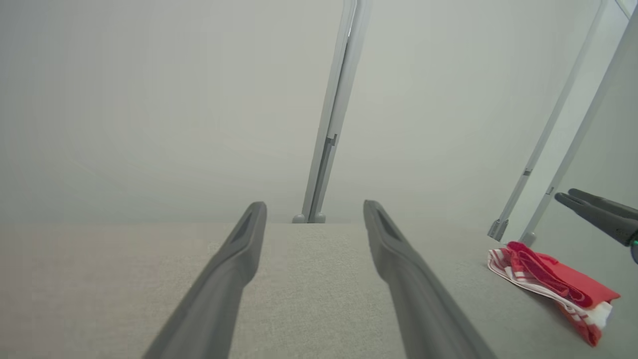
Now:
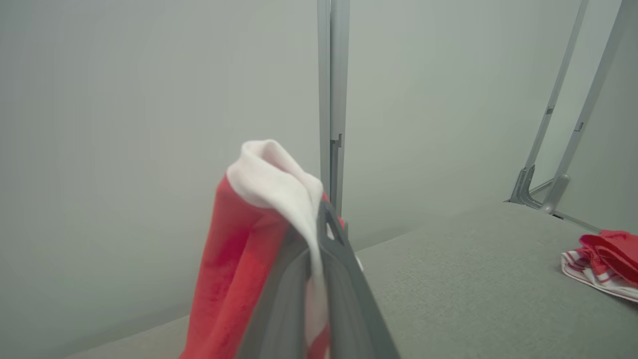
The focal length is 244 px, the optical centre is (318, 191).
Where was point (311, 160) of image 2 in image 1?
[307, 148]
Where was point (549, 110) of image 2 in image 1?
[526, 172]
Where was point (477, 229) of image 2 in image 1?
[429, 230]
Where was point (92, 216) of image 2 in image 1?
[120, 134]
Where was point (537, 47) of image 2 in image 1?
[519, 113]
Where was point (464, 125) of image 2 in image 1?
[445, 162]
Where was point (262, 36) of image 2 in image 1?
[293, 39]
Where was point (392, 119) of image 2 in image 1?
[382, 137]
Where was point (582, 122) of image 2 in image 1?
[553, 187]
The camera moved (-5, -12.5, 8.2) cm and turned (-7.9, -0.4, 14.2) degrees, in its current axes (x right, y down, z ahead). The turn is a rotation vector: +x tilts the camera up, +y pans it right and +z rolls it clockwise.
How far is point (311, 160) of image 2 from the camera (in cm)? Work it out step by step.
Same point in image 1: (307, 148)
Lens distortion: small
Corrected for the turn = (307, 148) rotated by (7.9, 0.4, -14.2) degrees = (294, 117)
Parallax in y = 117 - 160 = -43 px
Pixels from centre = 117 - 191 = -74 px
Depth = (focal length * move down - pixels from centre * move ahead) / parallax = (244 * (-12.5) - (-74) * 8.2) / (-43) = (-3050 - (-606.8)) / (-43) = -2443.2 / (-43) = 56.8 cm
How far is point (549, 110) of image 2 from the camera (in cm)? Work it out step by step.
Same point in image 1: (526, 172)
Lens distortion: too large to triangulate
Estimated depth: about 91.5 cm
